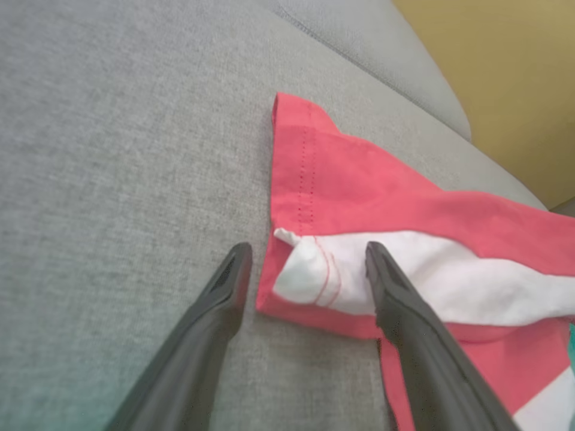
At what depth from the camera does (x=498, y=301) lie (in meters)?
0.122

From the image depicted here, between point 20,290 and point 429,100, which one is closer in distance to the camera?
point 20,290

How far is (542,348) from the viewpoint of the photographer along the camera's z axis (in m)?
0.131

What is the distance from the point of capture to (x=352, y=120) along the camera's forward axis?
205mm

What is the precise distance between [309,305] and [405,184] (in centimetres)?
8.4

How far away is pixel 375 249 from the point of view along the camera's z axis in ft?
0.324

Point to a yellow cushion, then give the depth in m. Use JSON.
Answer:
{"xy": [529, 78], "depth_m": 0.624}

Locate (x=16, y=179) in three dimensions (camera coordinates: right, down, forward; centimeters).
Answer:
(-7.2, -0.9, 8.0)

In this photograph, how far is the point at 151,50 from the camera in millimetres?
134

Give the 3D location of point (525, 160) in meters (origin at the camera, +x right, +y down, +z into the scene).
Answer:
(0.535, -0.126, 0.618)

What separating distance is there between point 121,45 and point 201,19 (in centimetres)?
6.8

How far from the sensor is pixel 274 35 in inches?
8.77

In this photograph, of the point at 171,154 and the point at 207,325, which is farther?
the point at 171,154

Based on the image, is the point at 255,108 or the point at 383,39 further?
the point at 383,39

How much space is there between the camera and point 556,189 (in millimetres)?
668

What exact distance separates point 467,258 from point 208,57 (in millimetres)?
163

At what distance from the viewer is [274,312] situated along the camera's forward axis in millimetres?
95

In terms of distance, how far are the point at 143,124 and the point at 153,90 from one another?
0.066 feet
